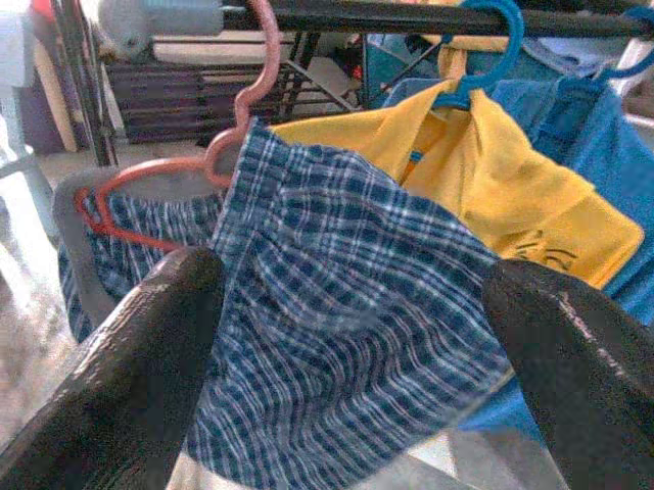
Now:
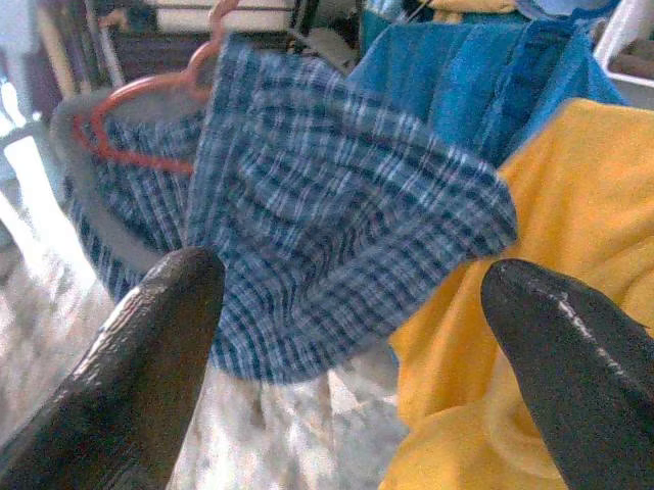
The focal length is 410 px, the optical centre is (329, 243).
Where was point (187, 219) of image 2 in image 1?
hidden
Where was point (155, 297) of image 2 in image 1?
on the gripper
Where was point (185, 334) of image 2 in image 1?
on the gripper
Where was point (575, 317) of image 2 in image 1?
on the gripper
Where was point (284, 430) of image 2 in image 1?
out of view
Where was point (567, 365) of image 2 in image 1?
on the gripper
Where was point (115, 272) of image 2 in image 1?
hidden
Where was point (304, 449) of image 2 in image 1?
out of view
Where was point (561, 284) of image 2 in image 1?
on the gripper
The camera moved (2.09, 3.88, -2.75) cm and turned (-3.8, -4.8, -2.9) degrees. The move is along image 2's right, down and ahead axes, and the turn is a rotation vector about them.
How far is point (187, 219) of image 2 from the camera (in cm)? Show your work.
Same point in image 1: hidden, so can't triangulate
Depth by eye ≈ 34.0 cm
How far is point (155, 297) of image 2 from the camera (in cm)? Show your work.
Same point in image 1: it moves with the camera, so can't triangulate
Depth by eye ≈ 7.2 cm
